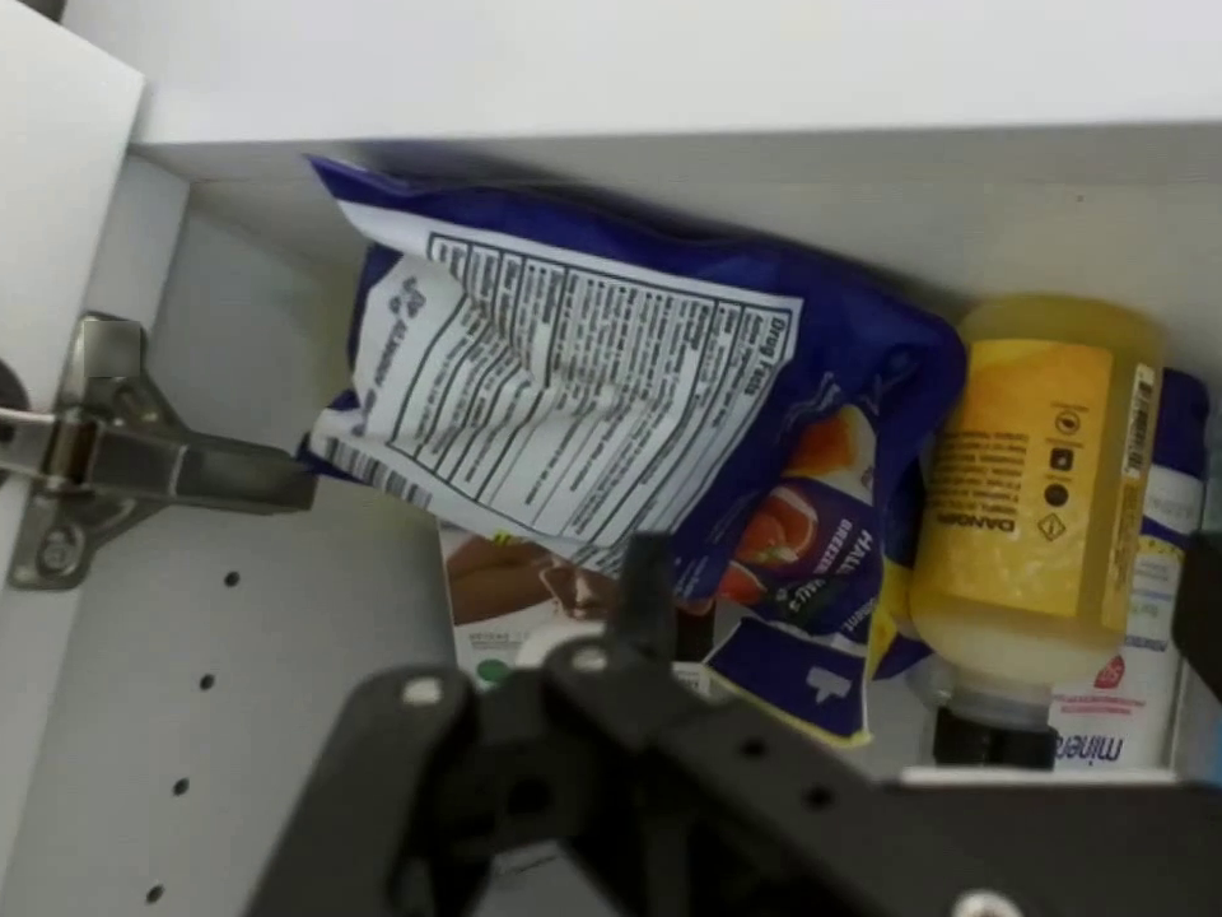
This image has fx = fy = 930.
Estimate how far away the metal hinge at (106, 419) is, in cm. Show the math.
Physical size ~ 6.7 cm
Edge pixels: (55, 589), (136, 322)
Size in the image = sqrt((136 - 55)**2 + (589 - 322)**2) = 279 px
Depth = focal length * physical size / size in the image = 930 * 6.7 / 279 = 22.3 cm
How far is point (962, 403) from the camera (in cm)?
20.9
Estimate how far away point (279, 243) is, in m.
0.284
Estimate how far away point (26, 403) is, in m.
0.203
